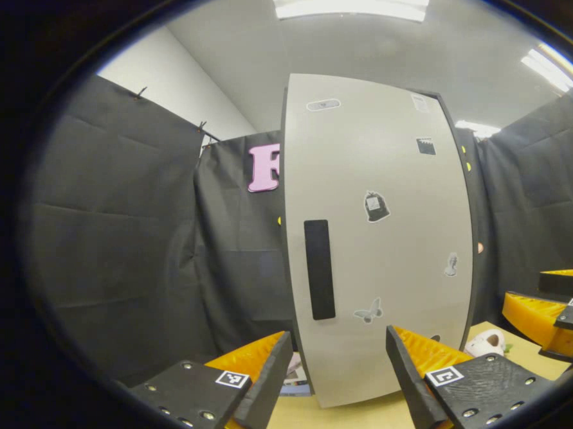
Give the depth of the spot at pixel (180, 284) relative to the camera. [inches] I'd say 9.4 inches.
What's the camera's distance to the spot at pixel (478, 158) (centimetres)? Estimated at 26.1 centimetres.
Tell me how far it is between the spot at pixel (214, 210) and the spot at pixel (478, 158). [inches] Roughly 19.5 inches.
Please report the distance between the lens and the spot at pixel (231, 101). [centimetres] 61.2 centimetres.
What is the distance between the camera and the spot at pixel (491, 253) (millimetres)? The camera is 219 millimetres from the spot at pixel (491, 253).
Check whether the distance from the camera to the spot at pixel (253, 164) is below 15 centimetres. Nope.
